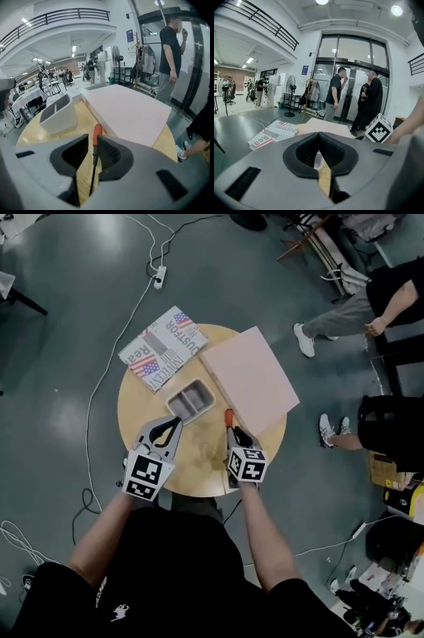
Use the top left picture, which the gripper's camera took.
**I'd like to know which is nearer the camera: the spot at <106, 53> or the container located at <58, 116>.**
container located at <58, 116>

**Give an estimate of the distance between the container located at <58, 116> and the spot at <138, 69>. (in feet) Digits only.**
6.3

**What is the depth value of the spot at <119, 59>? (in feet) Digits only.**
5.3

